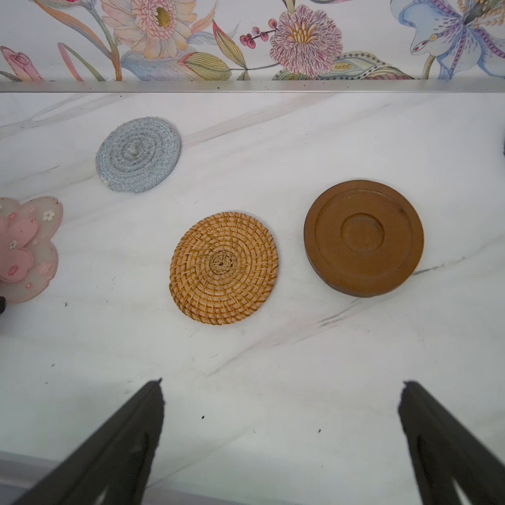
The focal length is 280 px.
My fingers vs the dark brown disc: how far apart, left to right? (in cm) Reply in plain English.
Estimate: 7.5 centimeters right.
Moving forward 30 centimeters along where it's aimed, does the hand stay short of the dark brown disc? Yes or no?
no
